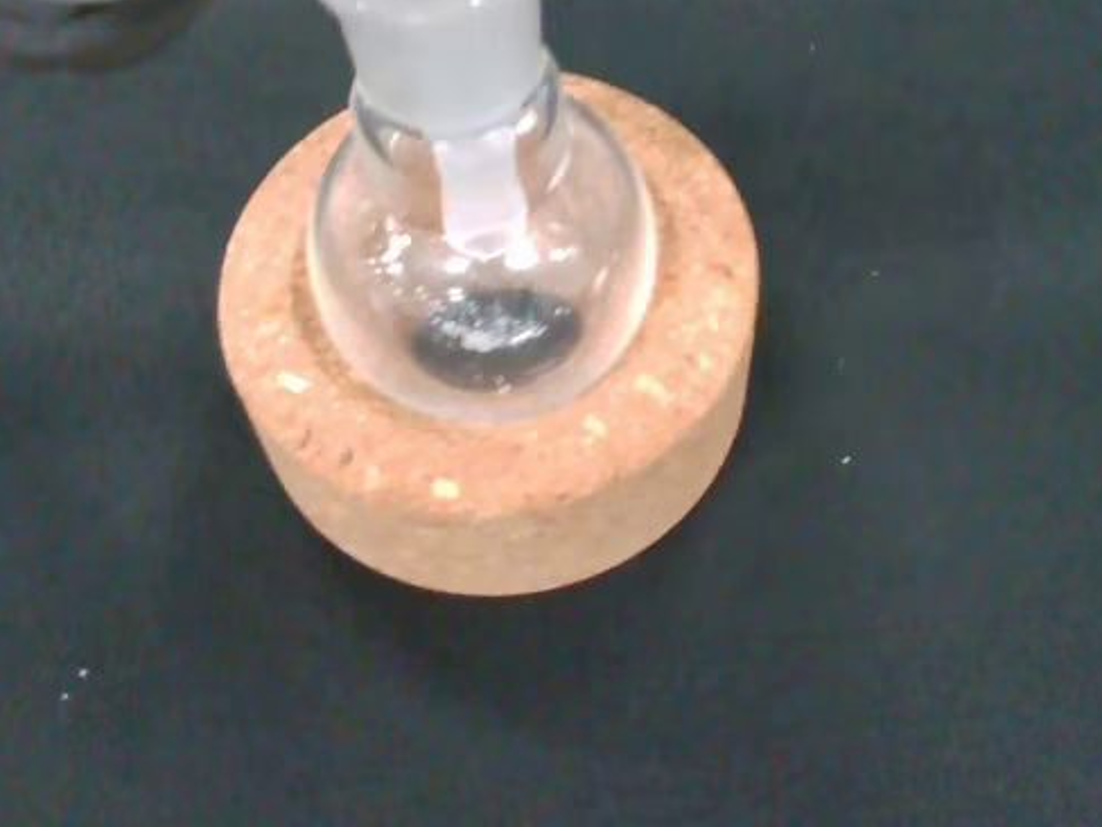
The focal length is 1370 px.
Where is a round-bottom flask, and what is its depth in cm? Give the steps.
Position in the image: (479, 238)
Endpoints: (330, 166), (624, 153)
Size in the image = √((624 - 330)² + (166 - 153)²) = 294 px
Real size ≈ 4.2 cm
Distance from the camera = focal length · real size / size in the image = 1370 · 4.2 / 294 = 19.6 cm
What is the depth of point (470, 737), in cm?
19.7
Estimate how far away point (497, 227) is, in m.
0.188
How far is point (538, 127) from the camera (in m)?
0.182
